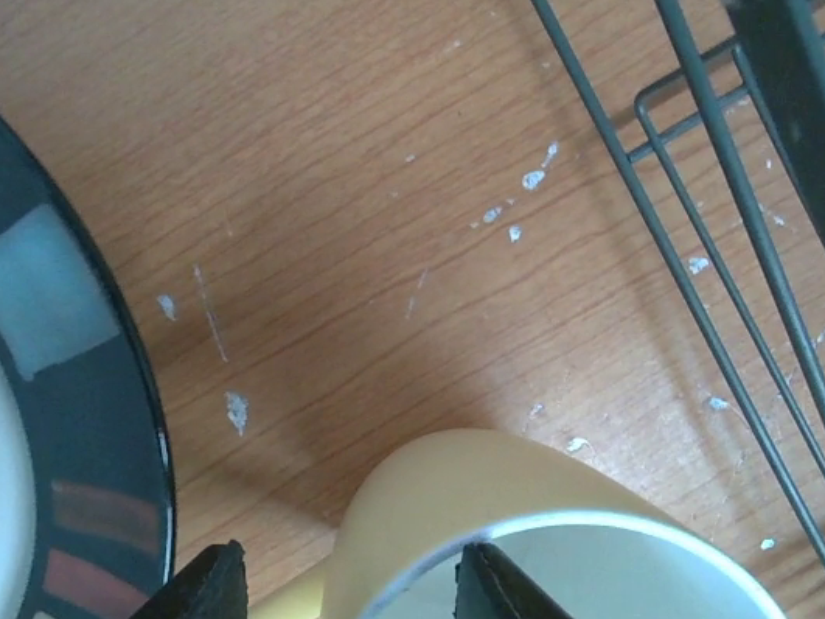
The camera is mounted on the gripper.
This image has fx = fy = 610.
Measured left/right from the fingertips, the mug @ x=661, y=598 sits 7.0 centimetres to the right.
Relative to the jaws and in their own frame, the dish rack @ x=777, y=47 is 4.9 centimetres to the right, 7.5 centimetres up and 0.7 centimetres forward.
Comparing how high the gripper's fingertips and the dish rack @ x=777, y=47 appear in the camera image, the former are lower.
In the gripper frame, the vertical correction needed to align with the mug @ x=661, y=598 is 3.5 centimetres down.
